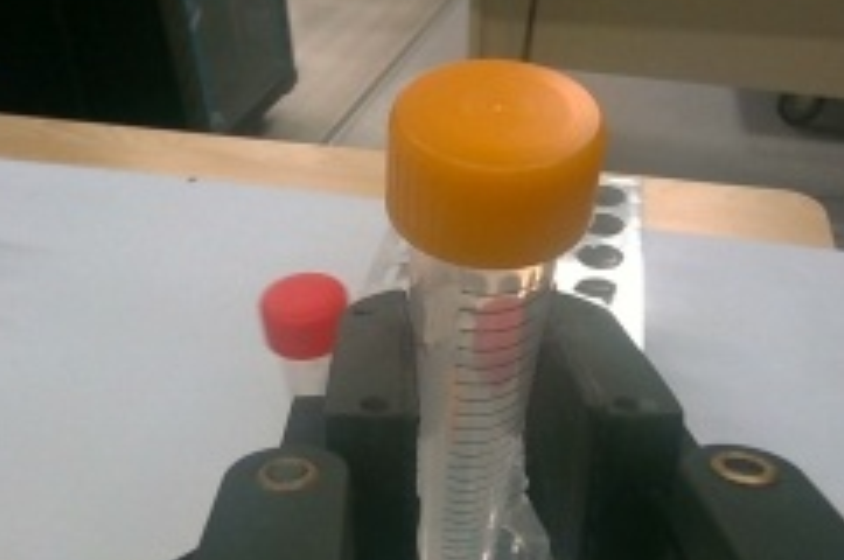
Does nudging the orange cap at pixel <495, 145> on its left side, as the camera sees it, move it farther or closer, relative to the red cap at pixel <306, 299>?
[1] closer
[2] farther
2
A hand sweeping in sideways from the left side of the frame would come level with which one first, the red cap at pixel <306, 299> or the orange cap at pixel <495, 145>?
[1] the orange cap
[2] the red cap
2
